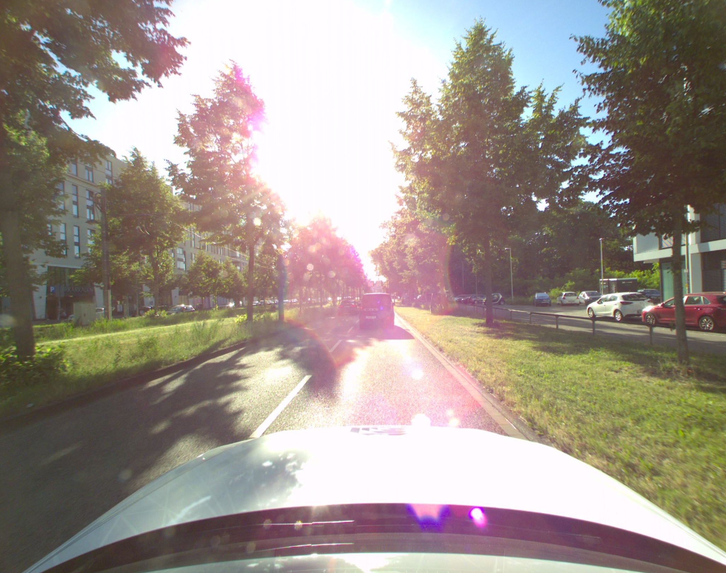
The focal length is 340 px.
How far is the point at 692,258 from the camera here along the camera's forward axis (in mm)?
18272

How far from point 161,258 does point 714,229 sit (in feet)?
106

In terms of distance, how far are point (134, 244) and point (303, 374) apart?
23.7m

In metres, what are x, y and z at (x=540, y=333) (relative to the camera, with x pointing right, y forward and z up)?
(6.44, 12.15, -1.70)

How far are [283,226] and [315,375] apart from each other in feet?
41.8

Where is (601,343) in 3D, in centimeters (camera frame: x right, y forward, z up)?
(664, 927, -156)

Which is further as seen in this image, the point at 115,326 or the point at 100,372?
the point at 115,326

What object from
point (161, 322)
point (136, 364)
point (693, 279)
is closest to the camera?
point (136, 364)

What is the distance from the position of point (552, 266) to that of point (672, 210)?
8155 cm

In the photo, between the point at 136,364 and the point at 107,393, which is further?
the point at 136,364

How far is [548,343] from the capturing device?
961 centimetres

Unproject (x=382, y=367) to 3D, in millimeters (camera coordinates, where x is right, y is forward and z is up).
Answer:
(432, 7458, -1769)

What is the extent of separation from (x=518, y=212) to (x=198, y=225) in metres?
12.7

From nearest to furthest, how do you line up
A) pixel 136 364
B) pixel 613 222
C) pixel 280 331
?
1. pixel 613 222
2. pixel 136 364
3. pixel 280 331

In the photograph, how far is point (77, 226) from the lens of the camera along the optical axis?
4967 centimetres

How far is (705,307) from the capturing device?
41.9ft

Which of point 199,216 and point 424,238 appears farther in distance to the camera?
point 424,238

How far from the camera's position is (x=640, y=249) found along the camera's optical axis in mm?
21978

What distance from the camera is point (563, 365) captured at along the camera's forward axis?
21.8 feet

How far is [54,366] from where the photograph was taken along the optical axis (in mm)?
5977

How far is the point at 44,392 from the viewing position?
17.0 feet

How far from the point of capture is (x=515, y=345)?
31.3 feet

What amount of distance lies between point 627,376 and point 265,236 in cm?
1482
